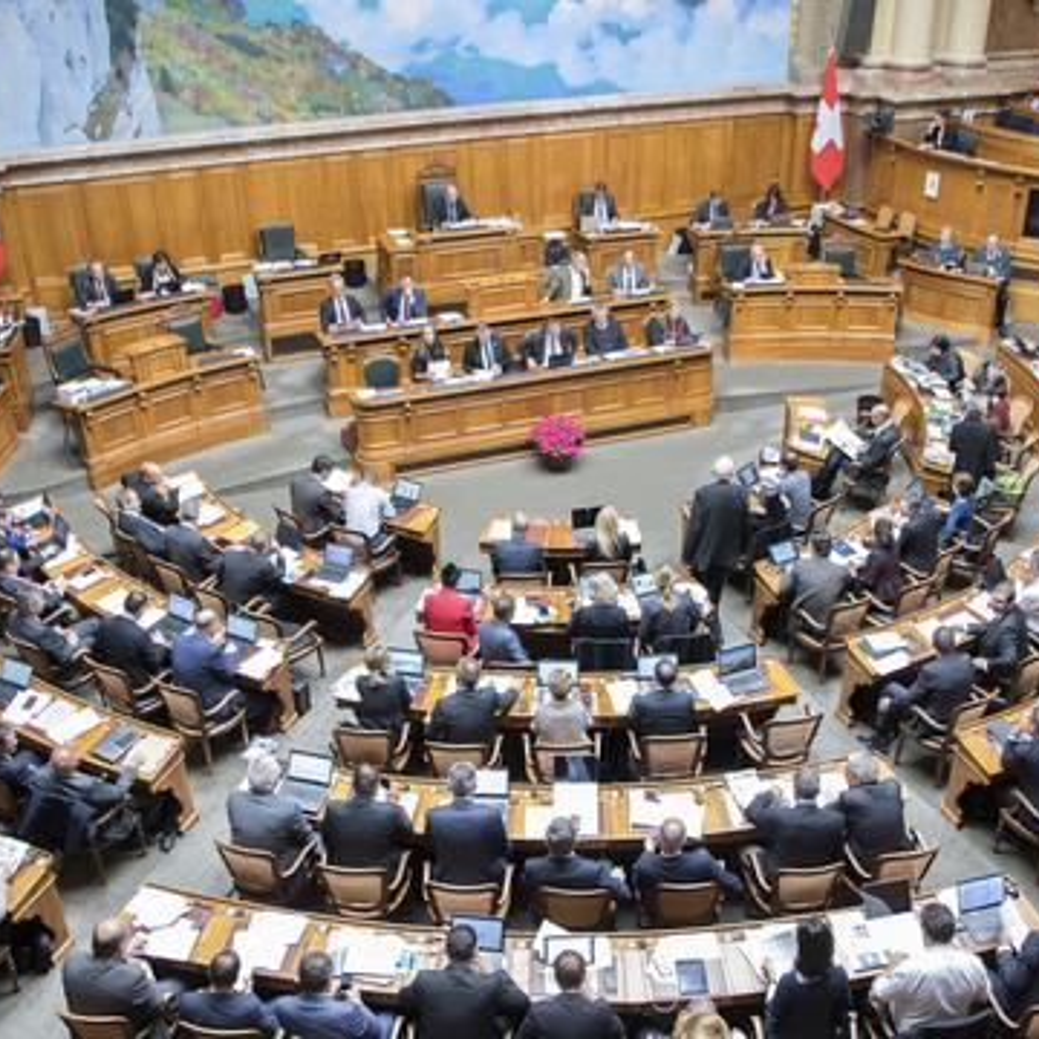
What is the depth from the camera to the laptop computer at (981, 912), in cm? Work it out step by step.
Opposite edges: (982, 876), (982, 942)
True span parallel to the image plane ~ 37.9 cm
Span in pixels = 942 - 876 = 66 px
Focal length ~ 1310 px
Distance = focal length * true span / span in pixels = 1310 * 37.9 / 66 = 752.3 cm
